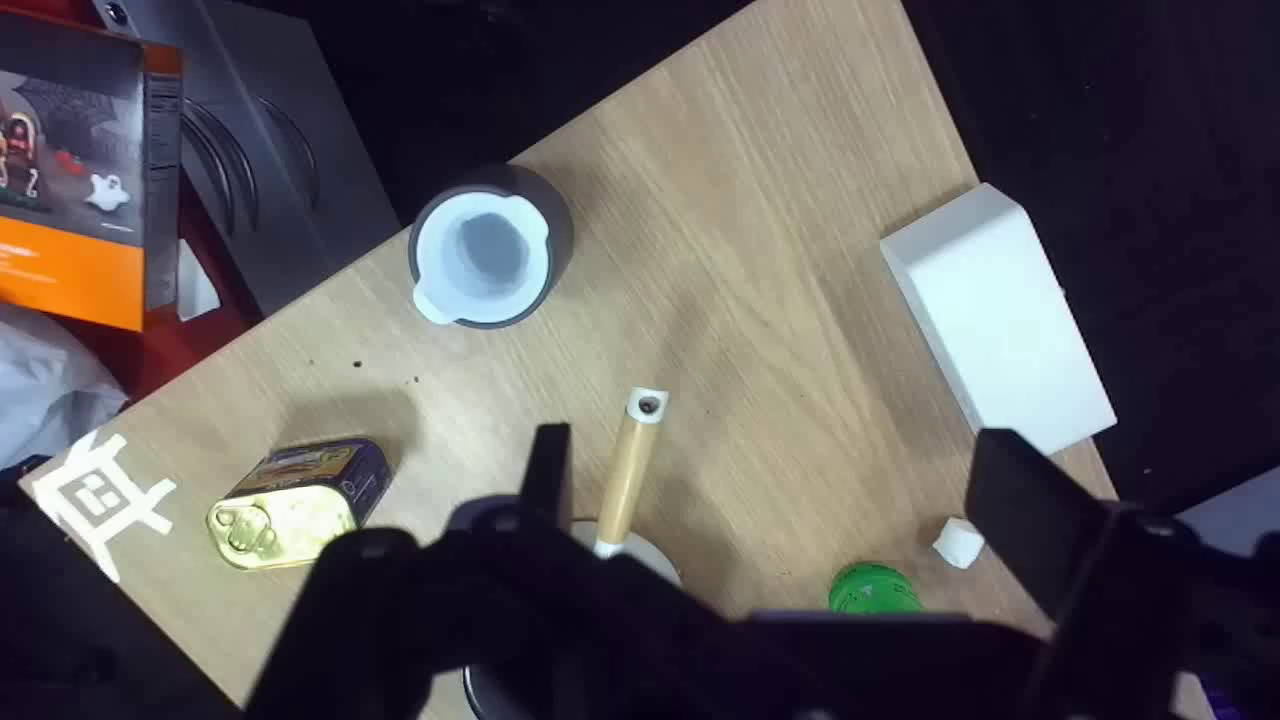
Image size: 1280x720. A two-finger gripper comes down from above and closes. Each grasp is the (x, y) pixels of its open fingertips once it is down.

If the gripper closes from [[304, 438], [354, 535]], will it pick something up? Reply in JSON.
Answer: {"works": true}

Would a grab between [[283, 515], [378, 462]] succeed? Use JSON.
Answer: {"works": false, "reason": "finger_hits_object"}

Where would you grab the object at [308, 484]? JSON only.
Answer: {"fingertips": [[248, 459], [334, 538]]}

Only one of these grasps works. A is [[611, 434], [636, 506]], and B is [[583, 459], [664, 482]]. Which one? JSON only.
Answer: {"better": "B", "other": "too_narrow"}

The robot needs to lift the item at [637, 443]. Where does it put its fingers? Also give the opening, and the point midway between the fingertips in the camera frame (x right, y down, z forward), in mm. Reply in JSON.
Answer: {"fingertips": [[598, 438], [663, 453]], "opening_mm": 45, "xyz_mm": [-6, 55, 495]}

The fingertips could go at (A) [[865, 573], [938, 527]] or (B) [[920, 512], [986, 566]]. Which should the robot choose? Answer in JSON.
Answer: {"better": "B", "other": "finger_hits_object"}

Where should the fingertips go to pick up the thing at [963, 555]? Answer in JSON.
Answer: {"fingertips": [[930, 559], [974, 522]]}

